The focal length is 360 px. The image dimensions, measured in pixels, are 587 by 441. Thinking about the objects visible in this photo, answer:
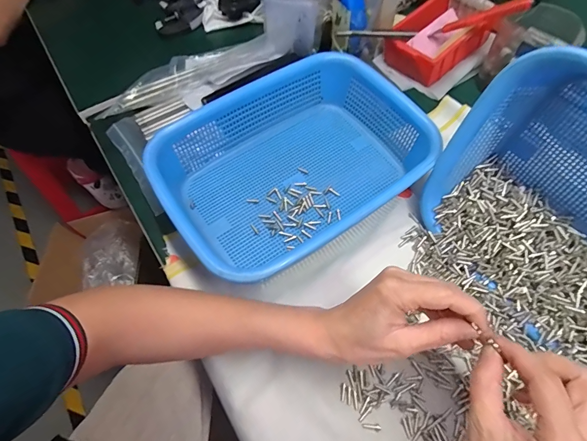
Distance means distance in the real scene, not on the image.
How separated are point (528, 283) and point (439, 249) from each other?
84 mm

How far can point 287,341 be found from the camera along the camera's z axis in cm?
27.2

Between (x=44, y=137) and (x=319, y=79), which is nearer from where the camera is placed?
(x=319, y=79)

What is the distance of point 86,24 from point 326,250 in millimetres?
947

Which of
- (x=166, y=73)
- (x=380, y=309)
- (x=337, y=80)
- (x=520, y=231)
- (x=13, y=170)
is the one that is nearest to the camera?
(x=380, y=309)

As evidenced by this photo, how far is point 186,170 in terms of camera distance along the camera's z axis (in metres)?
0.43

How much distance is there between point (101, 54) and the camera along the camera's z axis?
1.02 metres

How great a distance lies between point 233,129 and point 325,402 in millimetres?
313

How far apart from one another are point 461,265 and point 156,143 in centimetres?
34.1

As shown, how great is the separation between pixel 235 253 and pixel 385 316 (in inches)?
7.55

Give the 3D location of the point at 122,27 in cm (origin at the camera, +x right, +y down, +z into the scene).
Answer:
(-46.3, -52.3, 96.4)

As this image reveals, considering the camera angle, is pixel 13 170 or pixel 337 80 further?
pixel 13 170

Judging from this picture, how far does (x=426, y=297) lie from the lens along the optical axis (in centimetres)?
23.4

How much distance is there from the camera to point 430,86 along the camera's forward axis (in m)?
0.53

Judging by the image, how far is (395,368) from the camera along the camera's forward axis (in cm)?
32.2

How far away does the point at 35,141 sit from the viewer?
888 millimetres

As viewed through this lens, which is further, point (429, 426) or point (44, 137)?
point (44, 137)

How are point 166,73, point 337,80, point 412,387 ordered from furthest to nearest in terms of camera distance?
point 166,73 → point 337,80 → point 412,387

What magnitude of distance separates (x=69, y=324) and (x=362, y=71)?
399 millimetres

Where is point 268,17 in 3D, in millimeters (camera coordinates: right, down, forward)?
(-36, -287, 502)

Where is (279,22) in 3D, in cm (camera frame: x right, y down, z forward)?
(-2.0, -27.8, 49.9)

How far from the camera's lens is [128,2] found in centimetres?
92.3

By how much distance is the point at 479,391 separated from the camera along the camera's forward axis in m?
0.23
